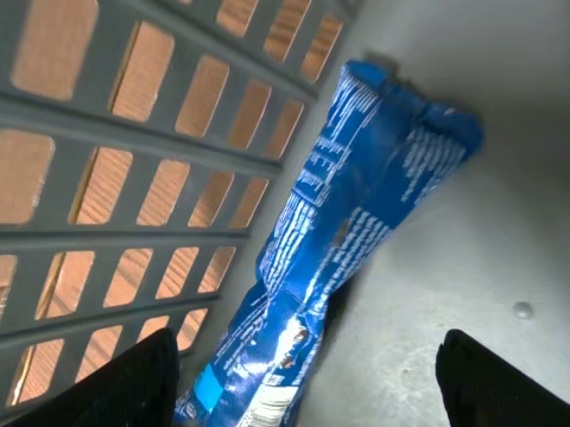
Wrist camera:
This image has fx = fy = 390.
Input: What's the distance from my viewpoint to pixel (546,133)?
Options: 0.751 meters | 0.137 meters | 0.241 meters | 0.426 meters
Output: 0.137 meters
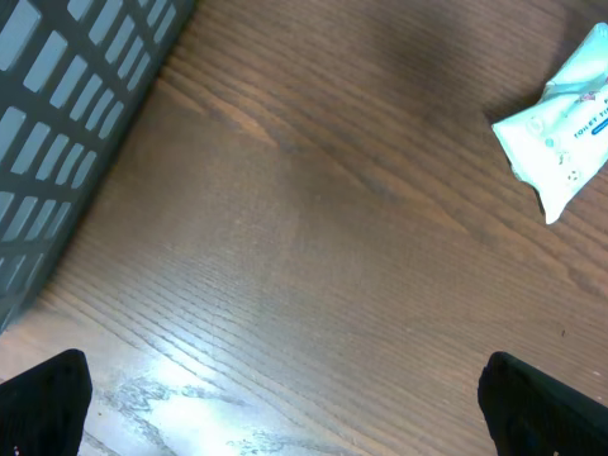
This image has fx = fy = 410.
Input: What's the distance from my viewpoint to pixel (264,261)?
Options: 0.307 meters | 0.565 meters
Output: 0.307 meters
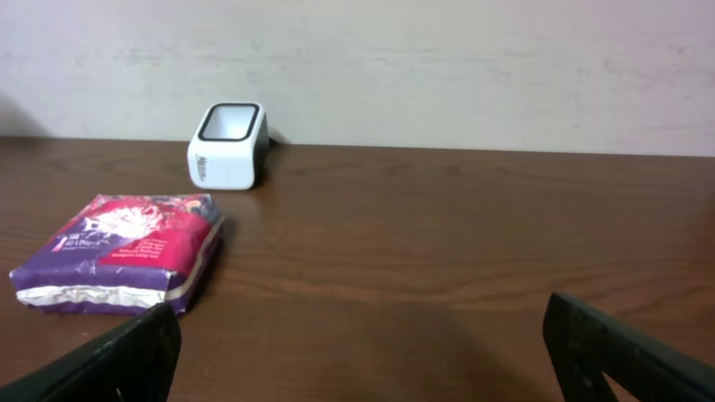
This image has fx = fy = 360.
Input: What's the distance from my viewpoint to pixel (514,187)?
Options: 0.901 meters | 0.490 meters
Output: 0.490 meters
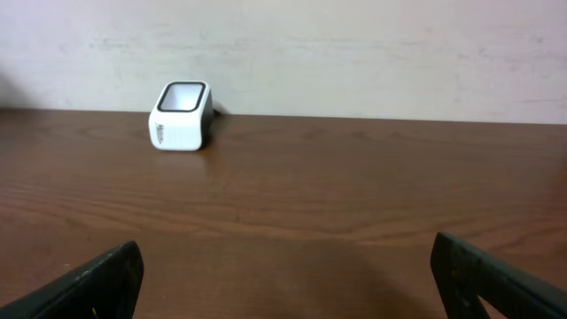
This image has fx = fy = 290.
Input: What's the distance from my viewpoint to pixel (547,194)?
Options: 0.192 meters | 0.380 meters
Output: 0.380 meters
